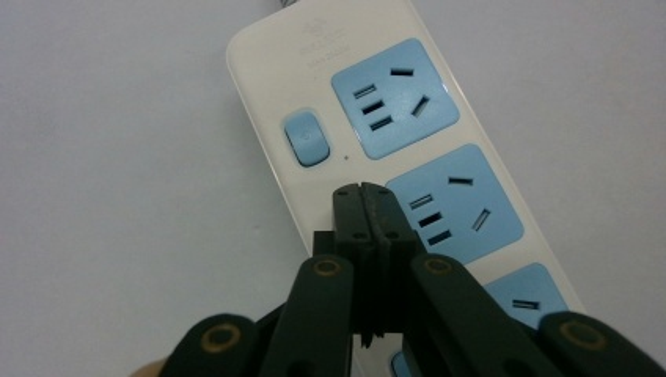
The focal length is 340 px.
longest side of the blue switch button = 19 mm
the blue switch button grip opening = 12 mm
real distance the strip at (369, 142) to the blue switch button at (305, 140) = 22 mm
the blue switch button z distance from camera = 116 mm
